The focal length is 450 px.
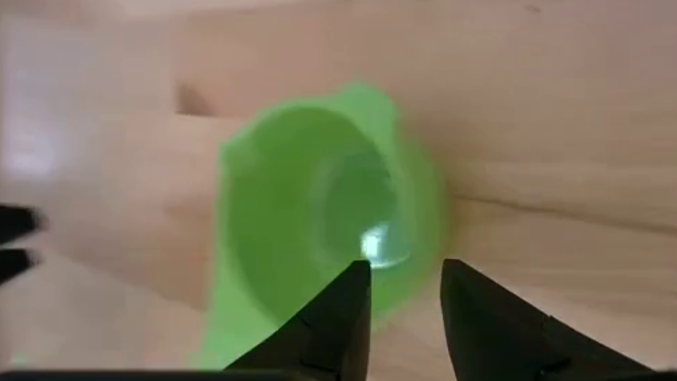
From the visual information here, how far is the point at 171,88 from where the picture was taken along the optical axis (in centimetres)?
21.7

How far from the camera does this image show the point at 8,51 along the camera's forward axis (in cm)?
31.6

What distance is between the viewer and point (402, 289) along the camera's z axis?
149 millimetres

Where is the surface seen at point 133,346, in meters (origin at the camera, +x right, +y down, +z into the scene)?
(-0.115, 0.087, 0.252)

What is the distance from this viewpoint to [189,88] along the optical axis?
21.0cm

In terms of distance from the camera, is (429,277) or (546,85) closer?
(546,85)

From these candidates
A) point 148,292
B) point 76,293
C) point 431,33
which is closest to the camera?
point 431,33

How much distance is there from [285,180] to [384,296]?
5.3cm

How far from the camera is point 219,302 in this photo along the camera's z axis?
0.206 metres

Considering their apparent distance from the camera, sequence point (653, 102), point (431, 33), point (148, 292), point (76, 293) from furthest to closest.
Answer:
point (76, 293), point (148, 292), point (431, 33), point (653, 102)

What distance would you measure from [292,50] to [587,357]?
0.148m

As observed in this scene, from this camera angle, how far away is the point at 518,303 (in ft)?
0.254

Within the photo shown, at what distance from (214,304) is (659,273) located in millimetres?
176

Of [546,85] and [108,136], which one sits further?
[108,136]

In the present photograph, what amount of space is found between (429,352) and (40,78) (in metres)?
0.291

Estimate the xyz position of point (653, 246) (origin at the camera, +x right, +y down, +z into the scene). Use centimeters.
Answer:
(8.2, 1.4, 10.8)

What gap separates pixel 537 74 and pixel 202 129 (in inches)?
5.70

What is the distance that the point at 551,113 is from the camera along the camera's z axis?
121 millimetres

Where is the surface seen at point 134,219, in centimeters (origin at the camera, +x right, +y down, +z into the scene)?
(-10.8, 1.6, 24.2)

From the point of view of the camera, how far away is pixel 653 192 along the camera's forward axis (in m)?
0.108

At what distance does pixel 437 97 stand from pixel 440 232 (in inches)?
1.70

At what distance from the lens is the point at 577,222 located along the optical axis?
0.119 m
